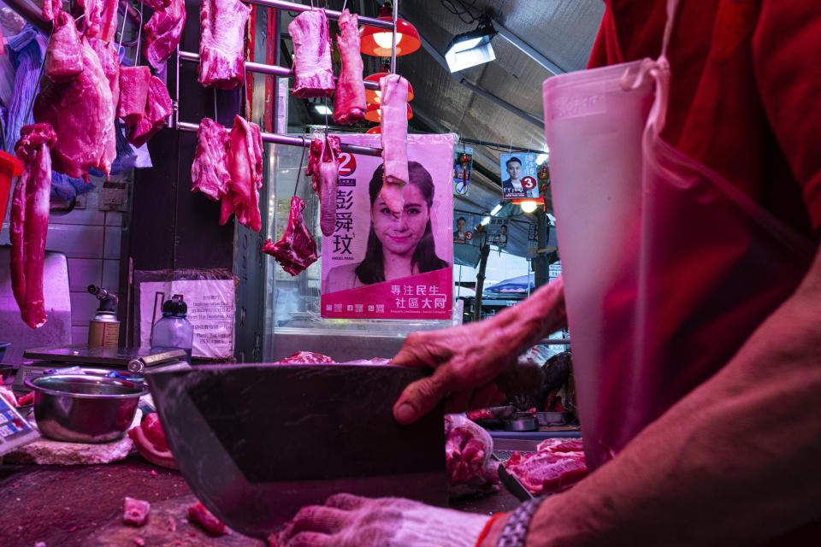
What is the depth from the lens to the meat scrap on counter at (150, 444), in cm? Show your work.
Opposite edges: (148, 413), (169, 469)
Physical size parallel to the image plane ~ 21.7 cm
Apparent size = sqrt((169 - 148)**2 + (469 - 413)**2) = 60 px
Focal length ~ 520 px
Depth = focal length * physical size / apparent size = 520 * 21.7 / 60 = 188.1 cm
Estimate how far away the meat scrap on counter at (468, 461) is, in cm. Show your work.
Opposite edges: (463, 414), (475, 495)
Physical size parallel to the image plane ~ 25.9 cm
Apparent size = sqrt((475 - 463)**2 + (495 - 414)**2) = 82 px
Depth = focal length * physical size / apparent size = 520 * 25.9 / 82 = 164.2 cm
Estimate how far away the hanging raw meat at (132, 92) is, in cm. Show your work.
Opposite edges: (135, 66), (132, 125)
Physical size parallel to the image plane ~ 31.7 cm
Apparent size = sqrt((135 - 132)**2 + (125 - 66)**2) = 59 px
Depth = focal length * physical size / apparent size = 520 * 31.7 / 59 = 279.4 cm
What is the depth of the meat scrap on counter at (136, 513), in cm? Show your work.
Opposite edges: (136, 499), (136, 526)
Physical size parallel to the image plane ~ 6.9 cm
Apparent size = 526 - 499 = 27 px
Depth = focal length * physical size / apparent size = 520 * 6.9 / 27 = 132.9 cm
